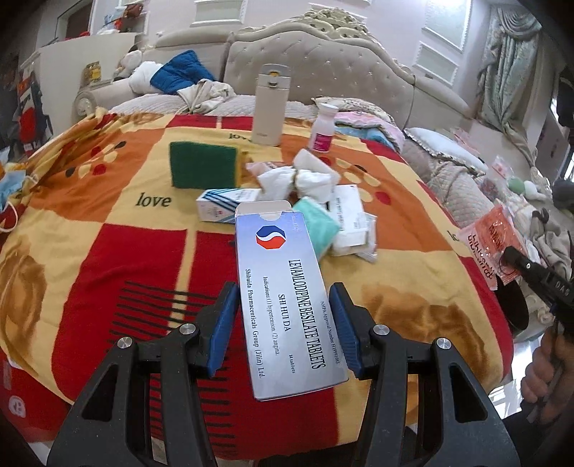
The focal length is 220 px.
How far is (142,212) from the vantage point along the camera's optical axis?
0.24 meters

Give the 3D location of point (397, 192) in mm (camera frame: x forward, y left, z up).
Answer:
(377, -217, 80)

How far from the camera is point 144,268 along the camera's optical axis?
18.7cm

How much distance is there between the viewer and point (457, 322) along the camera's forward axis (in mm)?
190

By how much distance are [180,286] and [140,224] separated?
0.11 meters

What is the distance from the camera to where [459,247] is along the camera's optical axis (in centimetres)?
30.1

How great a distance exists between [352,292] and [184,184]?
254mm

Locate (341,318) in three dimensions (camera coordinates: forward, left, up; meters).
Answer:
(0.094, -0.026, -0.038)

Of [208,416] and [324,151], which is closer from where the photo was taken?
[208,416]

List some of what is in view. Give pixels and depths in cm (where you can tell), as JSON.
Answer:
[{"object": "green sponge", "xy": [203, 163], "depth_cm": 26.2}, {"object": "patterned blanket", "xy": [108, 234], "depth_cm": 20.5}, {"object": "pill bottle", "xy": [323, 128], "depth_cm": 41.9}, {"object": "wrapper", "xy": [492, 234]}, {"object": "padded headboard", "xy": [323, 65], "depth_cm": 119.3}, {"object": "silver tablet box", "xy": [283, 273], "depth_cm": 11.7}]

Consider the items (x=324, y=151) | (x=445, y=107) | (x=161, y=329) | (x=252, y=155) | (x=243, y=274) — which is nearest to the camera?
(x=243, y=274)

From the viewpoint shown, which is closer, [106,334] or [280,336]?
[280,336]

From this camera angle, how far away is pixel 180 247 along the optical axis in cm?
21.5

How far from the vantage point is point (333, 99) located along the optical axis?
1156mm

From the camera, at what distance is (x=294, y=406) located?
12.5cm

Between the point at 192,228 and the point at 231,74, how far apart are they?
5.370 feet

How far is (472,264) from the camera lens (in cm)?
27.5

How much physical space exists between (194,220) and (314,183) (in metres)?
0.14
